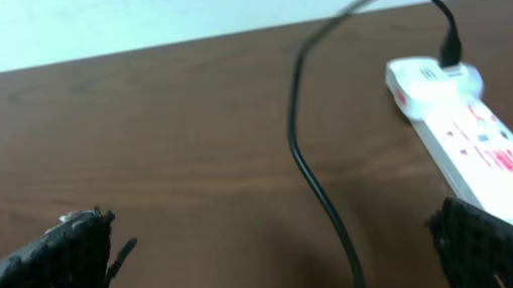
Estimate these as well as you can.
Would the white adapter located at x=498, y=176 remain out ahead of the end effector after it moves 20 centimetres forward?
no

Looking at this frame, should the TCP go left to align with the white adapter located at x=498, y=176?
no

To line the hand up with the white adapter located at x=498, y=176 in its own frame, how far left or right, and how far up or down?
right by 17.2 centimetres, down by 6.8 centimetres

